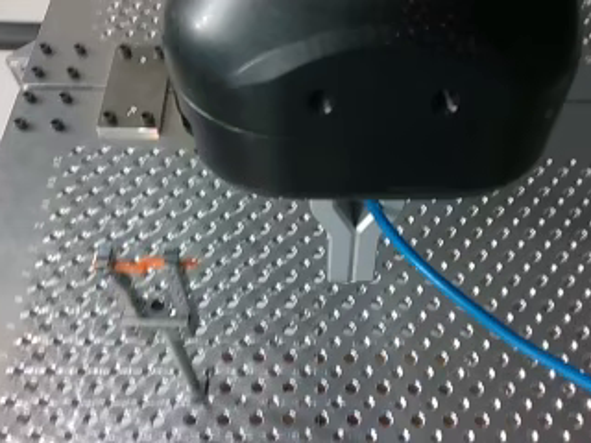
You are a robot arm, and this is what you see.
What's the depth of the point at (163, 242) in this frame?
0.410 m.
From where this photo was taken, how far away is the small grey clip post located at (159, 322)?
0.246 m.
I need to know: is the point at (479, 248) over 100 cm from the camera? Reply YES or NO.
NO.
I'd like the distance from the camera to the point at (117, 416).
0.344 m.
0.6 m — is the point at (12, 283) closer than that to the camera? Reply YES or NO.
YES.
